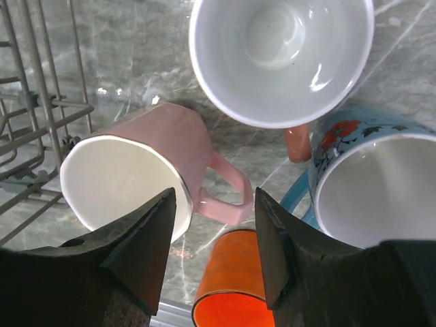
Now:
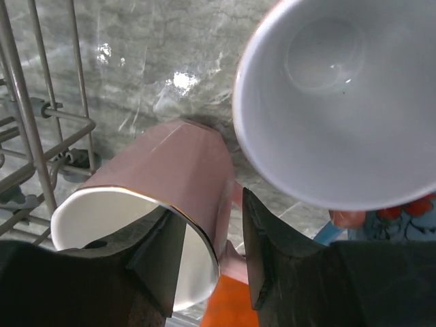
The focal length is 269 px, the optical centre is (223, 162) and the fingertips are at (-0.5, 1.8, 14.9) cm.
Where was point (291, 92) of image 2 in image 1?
[251, 67]
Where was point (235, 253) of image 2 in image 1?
[209, 196]
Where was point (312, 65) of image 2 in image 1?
[265, 45]
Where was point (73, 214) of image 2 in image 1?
[79, 167]
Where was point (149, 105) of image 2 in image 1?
[138, 95]
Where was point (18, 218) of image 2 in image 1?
[31, 190]
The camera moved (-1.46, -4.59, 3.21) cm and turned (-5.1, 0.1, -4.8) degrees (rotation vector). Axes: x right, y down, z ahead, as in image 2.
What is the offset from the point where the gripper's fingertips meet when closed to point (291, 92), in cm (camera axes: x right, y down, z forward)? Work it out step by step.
Same point in image 1: (251, 67)
Lens distortion: small
With the camera's turn undone = (251, 67) rotated by (5.1, -0.1, 4.8) degrees = (261, 42)
Parallax in y = 42 - 92 = -50 px
Pixels from centre = 42 - 162 = -120 px
Depth = (focal length * move down - pixels from centre * move ahead) / parallax = (269 * (-4.59) - (-120) * 3.21) / (-50) = (-1234.71 - (-385.2)) / (-50) = -849.51 / (-50) = 17.0 cm
Right of the camera = (x - centre x) * depth / focal length = (291 - 223) * 17.0 / 269 = 4.3 cm
Down from the camera = (y - centre y) * depth / focal length = (92 - 162) * 17.0 / 269 = -4.4 cm
From the fingertips = (right, down, depth) - fingertips = (4.3, -4.4, 17.0) - (-0.5, 1.8, 14.9) = (4.8, -6.2, 2.1) cm
Between the fingers? no
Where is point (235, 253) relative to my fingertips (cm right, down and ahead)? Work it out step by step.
Same point in image 1: (209, 196)
Lens distortion: small
With the camera's turn undone = (209, 196) rotated by (5.1, -0.1, 4.8) degrees = (207, 171)
Parallax in y = 171 - 253 = -82 px
Pixels from centre = 171 - 162 = 9 px
Depth = (focal length * move down - pixels from centre * move ahead) / parallax = (269 * (-4.59) - 9 * 3.21) / (-82) = (-1234.71 - 28.89) / (-82) = -1263.6 / (-82) = 15.4 cm
Right of the camera = (x - centre x) * depth / focal length = (235 - 223) * 15.4 / 269 = 0.7 cm
Down from the camera = (y - centre y) * depth / focal length = (253 - 162) * 15.4 / 269 = 5.2 cm
From the fingertips = (right, down, depth) - fingertips = (0.7, 5.2, 15.4) - (-0.5, 1.8, 14.9) = (1.2, 3.4, 0.5) cm
Between the fingers? no
